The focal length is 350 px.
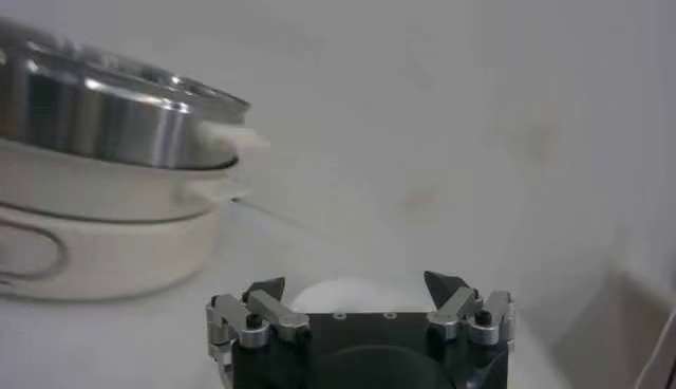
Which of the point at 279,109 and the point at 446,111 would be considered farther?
the point at 279,109

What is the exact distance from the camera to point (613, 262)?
23.08 inches

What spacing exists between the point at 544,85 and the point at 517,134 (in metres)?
0.09

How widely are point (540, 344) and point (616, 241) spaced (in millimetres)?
222

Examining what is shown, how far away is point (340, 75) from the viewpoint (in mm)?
638

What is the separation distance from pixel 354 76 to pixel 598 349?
65.2cm

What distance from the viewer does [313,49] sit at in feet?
2.11

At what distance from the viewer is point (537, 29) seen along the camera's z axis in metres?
0.57

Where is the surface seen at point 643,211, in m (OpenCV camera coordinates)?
(0.500, 0.018, 0.568)

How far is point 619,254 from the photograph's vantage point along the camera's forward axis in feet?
1.91

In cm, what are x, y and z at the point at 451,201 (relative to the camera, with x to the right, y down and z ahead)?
(19.8, 0.1, 62.2)

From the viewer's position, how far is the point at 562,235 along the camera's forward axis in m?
0.59

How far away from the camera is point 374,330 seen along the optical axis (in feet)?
0.51

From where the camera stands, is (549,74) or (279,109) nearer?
(549,74)

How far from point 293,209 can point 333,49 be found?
1.016ft

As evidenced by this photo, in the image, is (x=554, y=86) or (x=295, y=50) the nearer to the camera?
(x=554, y=86)

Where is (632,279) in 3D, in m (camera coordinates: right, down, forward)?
(0.495, 0.133, 0.584)

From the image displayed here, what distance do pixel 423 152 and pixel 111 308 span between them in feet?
1.65

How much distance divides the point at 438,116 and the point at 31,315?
1.912 feet

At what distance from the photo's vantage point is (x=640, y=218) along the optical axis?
22.43 inches

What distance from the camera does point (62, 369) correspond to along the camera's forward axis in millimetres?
246
